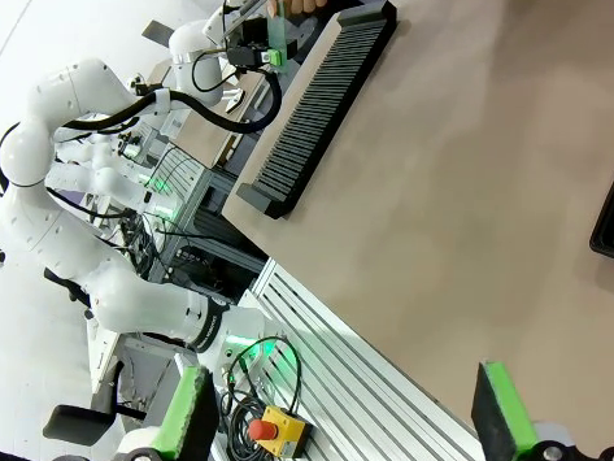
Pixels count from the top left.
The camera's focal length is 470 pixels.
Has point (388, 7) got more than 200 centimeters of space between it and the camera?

no

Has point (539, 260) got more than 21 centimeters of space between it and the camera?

yes

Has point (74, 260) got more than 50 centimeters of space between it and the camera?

yes

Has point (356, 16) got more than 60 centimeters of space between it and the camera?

yes

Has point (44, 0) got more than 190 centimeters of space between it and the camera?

yes

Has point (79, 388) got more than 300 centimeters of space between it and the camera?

yes

